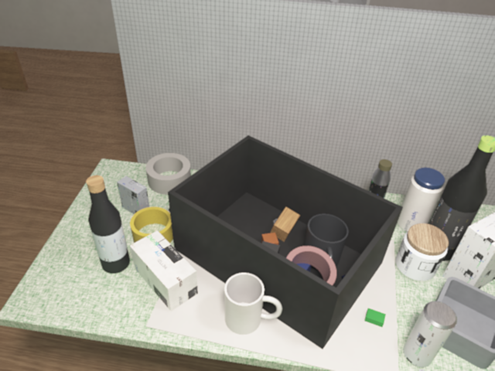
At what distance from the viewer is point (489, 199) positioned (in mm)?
1413

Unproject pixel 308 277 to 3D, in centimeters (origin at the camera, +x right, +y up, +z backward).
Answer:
(9.9, -15.1, -71.2)

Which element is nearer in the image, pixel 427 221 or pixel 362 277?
pixel 362 277

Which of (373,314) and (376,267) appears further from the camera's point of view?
(376,267)

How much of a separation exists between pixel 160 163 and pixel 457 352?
794mm

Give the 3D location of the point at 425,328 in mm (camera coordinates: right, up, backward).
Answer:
(293, -236, -714)

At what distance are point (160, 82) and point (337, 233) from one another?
0.718m

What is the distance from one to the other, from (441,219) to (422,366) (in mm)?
301

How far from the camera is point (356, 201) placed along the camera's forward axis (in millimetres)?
897

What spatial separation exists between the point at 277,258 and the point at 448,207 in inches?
15.55

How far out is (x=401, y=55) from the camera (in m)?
1.150

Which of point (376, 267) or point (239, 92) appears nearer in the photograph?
point (376, 267)

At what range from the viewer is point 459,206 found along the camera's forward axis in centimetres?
86.6

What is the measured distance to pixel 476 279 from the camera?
85.9cm

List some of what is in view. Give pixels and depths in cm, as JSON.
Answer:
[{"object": "block", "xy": [285, 223], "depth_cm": 96.6}, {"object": "jar", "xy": [421, 252], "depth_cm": 87.2}]

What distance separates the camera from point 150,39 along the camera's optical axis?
122.3 centimetres

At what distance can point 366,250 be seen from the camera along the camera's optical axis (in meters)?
0.758

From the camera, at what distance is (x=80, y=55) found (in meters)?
3.631
